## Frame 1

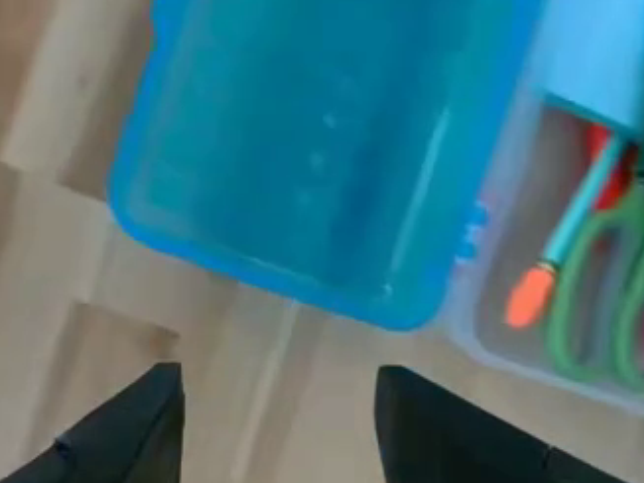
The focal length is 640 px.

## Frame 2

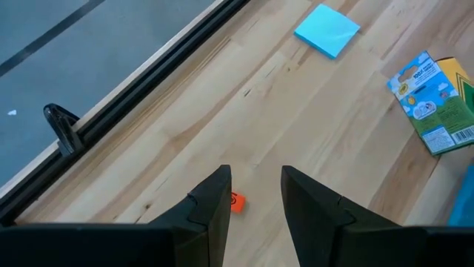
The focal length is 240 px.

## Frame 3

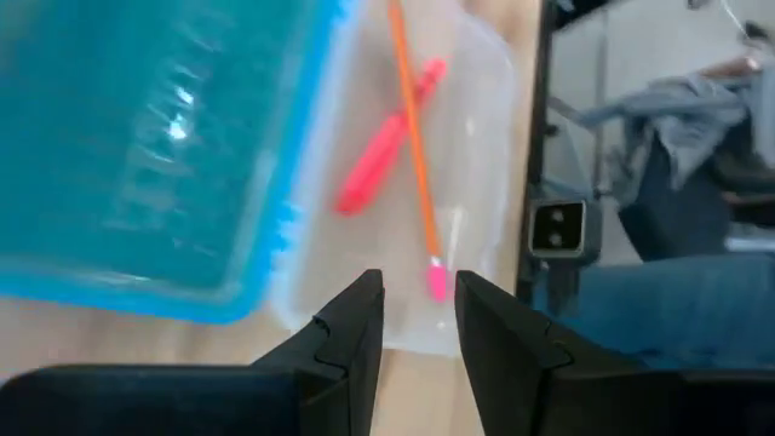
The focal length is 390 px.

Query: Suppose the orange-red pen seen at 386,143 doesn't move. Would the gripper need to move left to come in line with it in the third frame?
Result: Yes.
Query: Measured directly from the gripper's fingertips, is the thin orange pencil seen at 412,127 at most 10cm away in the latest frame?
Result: No.
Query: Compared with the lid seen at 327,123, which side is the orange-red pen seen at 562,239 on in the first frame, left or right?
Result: Right.
